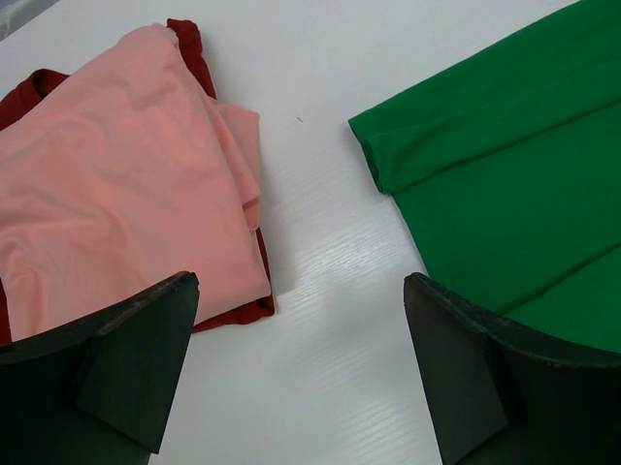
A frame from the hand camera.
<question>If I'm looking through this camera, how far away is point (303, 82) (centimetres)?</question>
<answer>I'd say 32.1 centimetres.</answer>
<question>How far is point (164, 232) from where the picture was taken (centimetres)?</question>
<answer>Looks like 27.5 centimetres.</answer>
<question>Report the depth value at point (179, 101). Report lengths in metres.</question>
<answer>The depth is 0.257 metres.</answer>
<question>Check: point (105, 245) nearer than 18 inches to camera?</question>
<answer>yes</answer>
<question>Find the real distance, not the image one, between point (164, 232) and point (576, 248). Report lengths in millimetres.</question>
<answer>About 295 millimetres apart.</answer>
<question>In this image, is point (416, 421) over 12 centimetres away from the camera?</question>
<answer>yes</answer>
